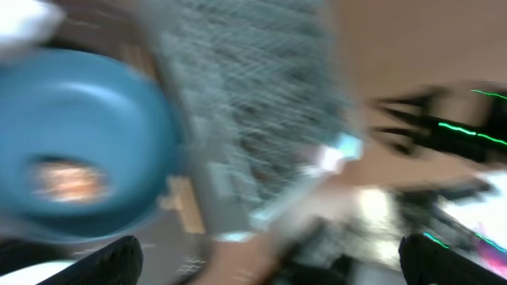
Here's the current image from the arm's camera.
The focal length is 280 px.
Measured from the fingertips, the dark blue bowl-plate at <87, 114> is 0.33 metres away.
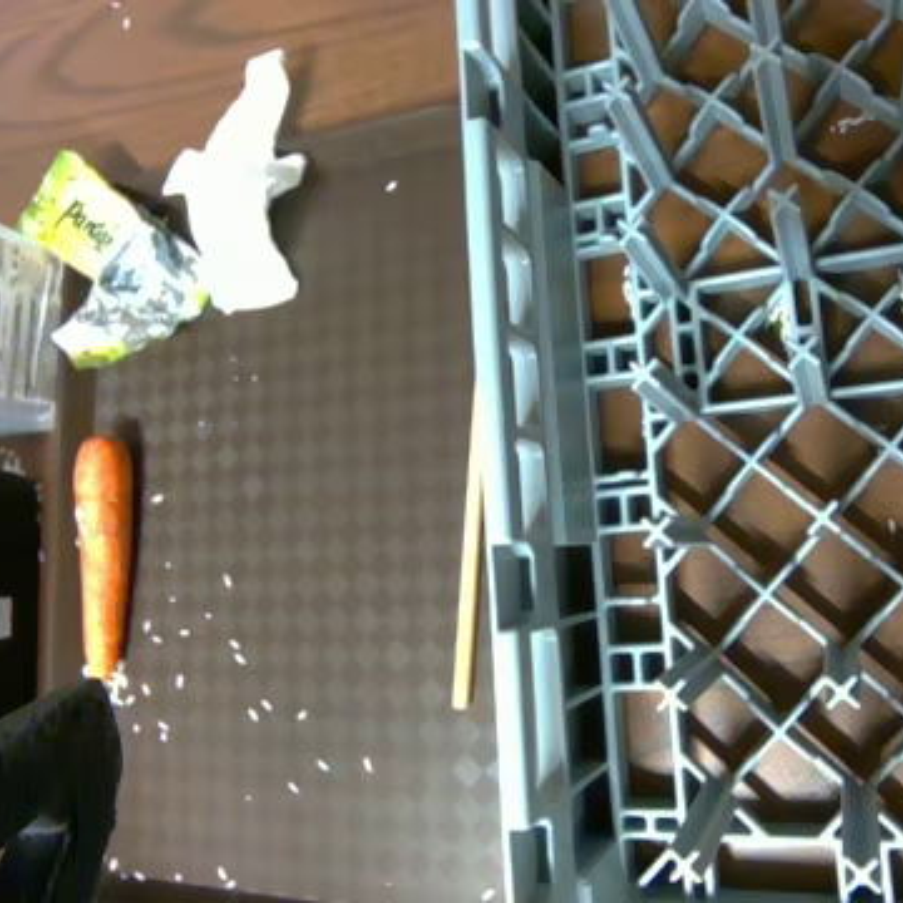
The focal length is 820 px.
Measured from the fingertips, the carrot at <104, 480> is 0.43 metres away.
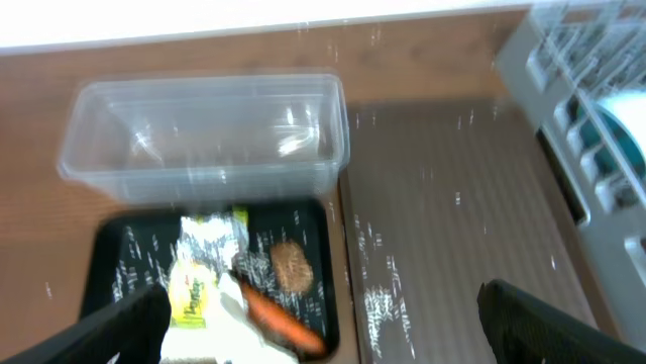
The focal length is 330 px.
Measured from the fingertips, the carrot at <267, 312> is 0.29 metres away.
